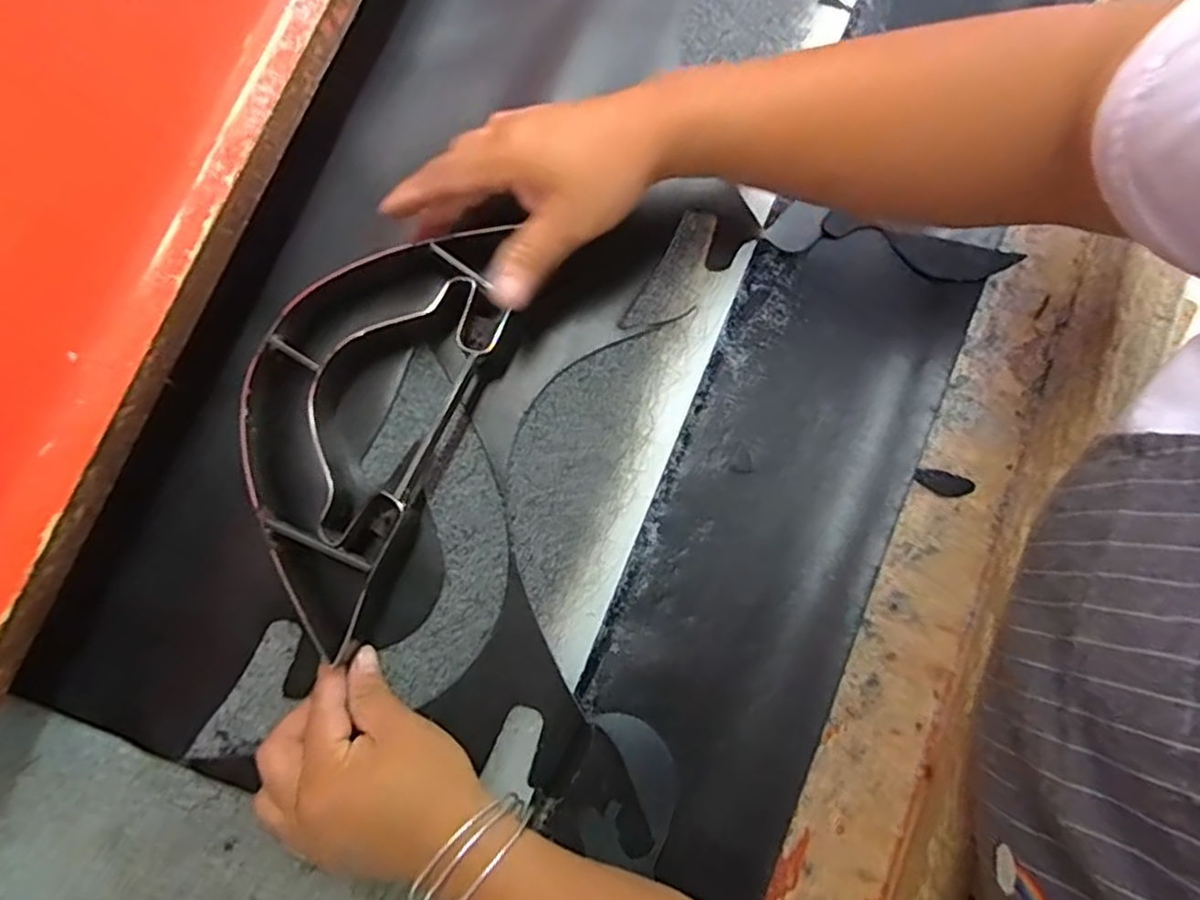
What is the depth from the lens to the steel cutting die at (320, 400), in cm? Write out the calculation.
Edge pixels: (473, 229), (325, 662)
True size across the line of sight ≈ 25.8 cm
Size in the image = √((473 − 325)² + (662 − 229)²) = 458 px
Focal length ≈ 680 px
Distance from the camera = focal length × true size ÷ size in the image = 680 × 25.8 ÷ 458 = 38.3 cm
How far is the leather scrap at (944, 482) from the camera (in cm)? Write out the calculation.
Edge pixels: (913, 473), (974, 491)
True size across the line of sight ≈ 3.8 cm
Size in the image = √((974 − 913)² + (491 − 473)²) = 64 px
Distance from the camera = focal length × true size ÷ size in the image = 680 × 3.8 ÷ 64 = 40.4 cm
